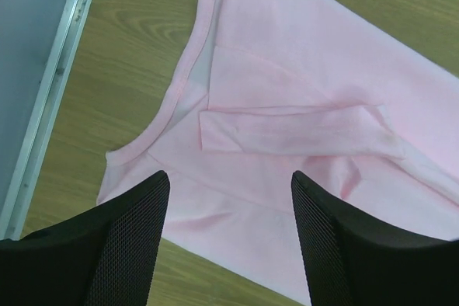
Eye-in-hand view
### Along the gripper's forward direction, how far do the fingertips have left to the metal rail?
[A] 141 mm
[B] 218 mm
[A] 141 mm

### Is the pink t-shirt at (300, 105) less than 100 mm away from the gripper tips or not?
[A] No
[B] Yes
[A] No

### how far left-right is the metal rail relative to the hand
[A] 174 mm left
[B] 174 mm right
[A] 174 mm left

